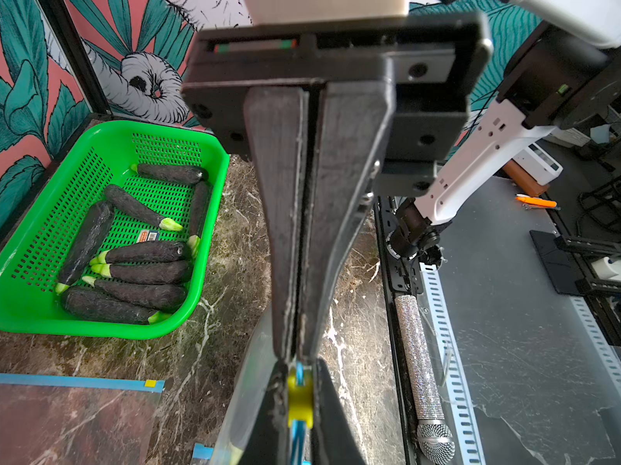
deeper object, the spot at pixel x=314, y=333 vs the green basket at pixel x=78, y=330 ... the green basket at pixel x=78, y=330
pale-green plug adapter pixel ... not visible
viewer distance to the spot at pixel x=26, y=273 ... 0.37 m
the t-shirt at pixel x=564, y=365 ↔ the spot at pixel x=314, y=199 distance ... not in view
